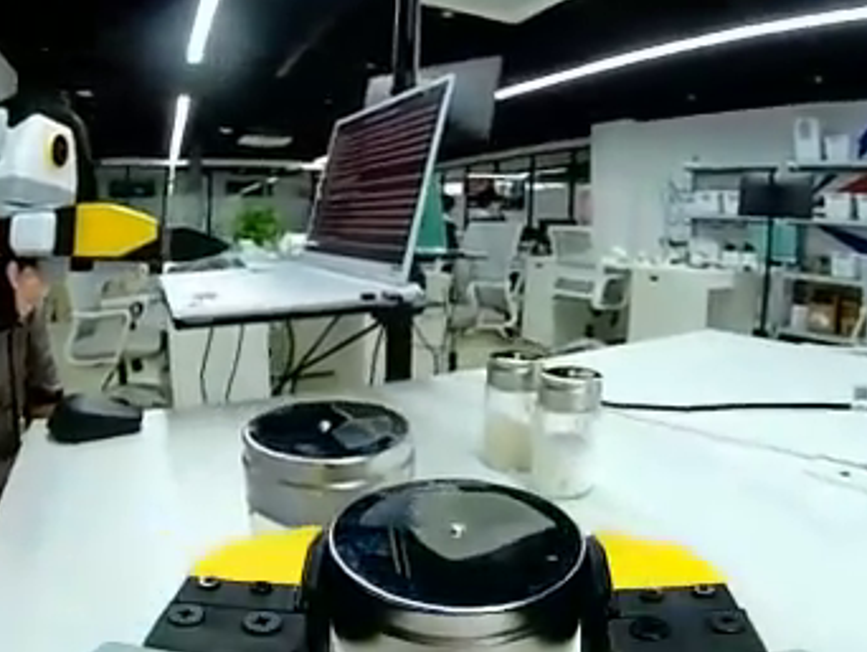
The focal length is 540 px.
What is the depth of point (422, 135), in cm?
58.8
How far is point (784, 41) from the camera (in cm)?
353.8
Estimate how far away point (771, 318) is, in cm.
416.5
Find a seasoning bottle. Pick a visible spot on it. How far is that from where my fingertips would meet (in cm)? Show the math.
Where the fingertips would meet: pixel (503, 513), depth ~ 12.8 cm
Seasoning bottle: pixel (569, 386), depth ~ 34.7 cm
Ahead = object depth - fingertip depth = 34.7 - 12.8 = 21.9 cm
Right of the fingertips ~ 6.2 cm
Down from the fingertips ~ 0.6 cm
Total distance = sqrt(ahead**2 + right**2 + down**2) = sqrt(21.9**2 + 6.2**2 + 0.6**2) = 22.8 cm
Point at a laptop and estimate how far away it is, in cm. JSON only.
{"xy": [353, 265], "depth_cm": 66.4}
